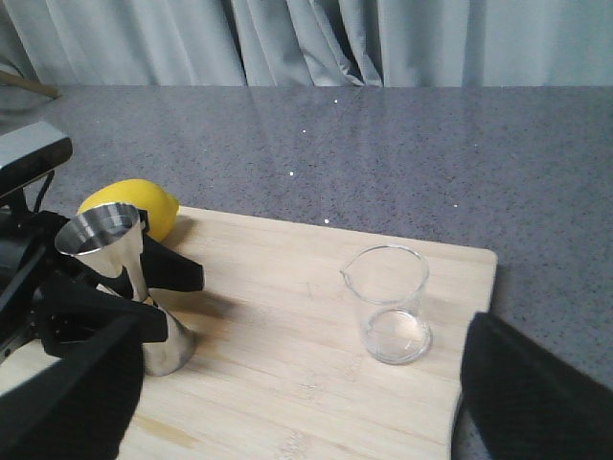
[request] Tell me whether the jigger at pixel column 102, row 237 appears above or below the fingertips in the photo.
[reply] The jigger at pixel column 102, row 237 appears above the fingertips in the photo.
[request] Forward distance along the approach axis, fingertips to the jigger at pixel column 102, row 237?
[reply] About 16.1 cm, forward only.
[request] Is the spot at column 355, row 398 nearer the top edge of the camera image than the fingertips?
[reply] No.
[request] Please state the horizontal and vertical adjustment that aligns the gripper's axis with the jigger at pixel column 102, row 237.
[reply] It's 12.1 cm to the left and 3.7 cm down in the gripper's frame.
